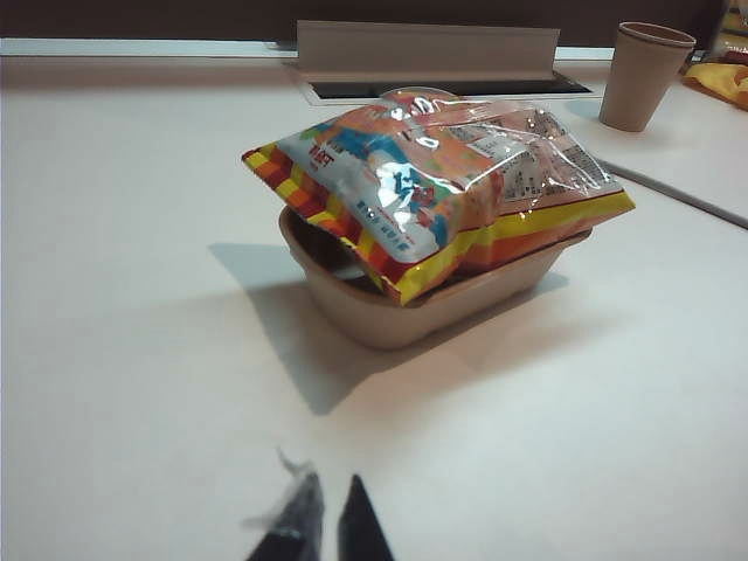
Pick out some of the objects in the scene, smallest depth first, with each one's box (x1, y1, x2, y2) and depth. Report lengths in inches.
1. orange snack bag: [242, 89, 633, 305]; 9.2 in
2. brown paper cup: [600, 22, 695, 132]; 21.7 in

